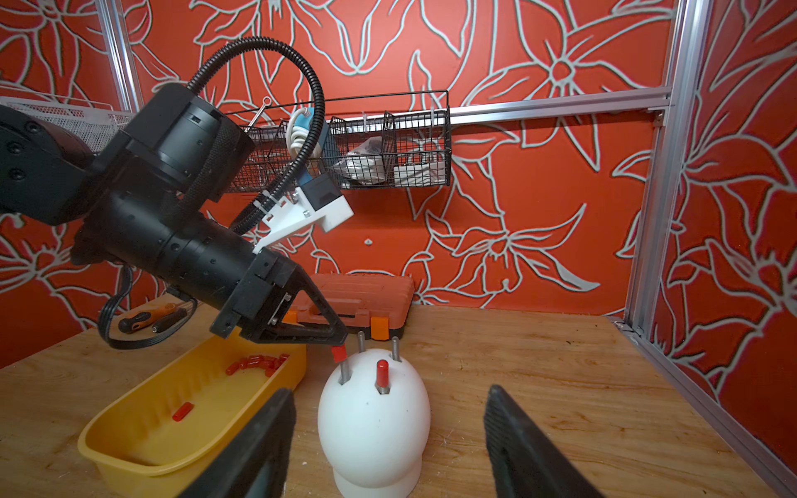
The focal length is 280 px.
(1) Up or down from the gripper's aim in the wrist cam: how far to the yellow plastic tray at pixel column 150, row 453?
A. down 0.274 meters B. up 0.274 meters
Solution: A.
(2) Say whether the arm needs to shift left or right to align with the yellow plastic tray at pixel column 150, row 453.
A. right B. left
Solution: B.
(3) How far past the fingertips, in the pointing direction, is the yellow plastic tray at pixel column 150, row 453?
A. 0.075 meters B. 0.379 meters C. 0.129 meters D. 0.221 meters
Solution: C.
